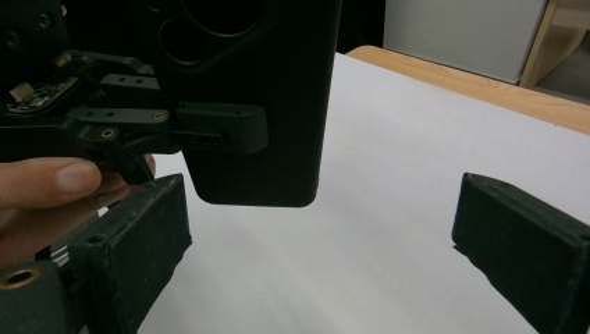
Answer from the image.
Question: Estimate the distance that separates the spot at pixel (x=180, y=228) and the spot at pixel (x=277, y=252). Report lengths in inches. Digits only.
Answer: 9.0

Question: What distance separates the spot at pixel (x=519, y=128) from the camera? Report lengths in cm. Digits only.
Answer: 37.5

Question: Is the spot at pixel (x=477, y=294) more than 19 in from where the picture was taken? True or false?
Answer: False.

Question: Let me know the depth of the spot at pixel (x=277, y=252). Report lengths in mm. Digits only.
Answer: 308

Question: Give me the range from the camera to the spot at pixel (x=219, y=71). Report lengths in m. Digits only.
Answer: 0.127

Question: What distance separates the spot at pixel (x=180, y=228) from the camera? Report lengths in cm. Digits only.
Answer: 9.0

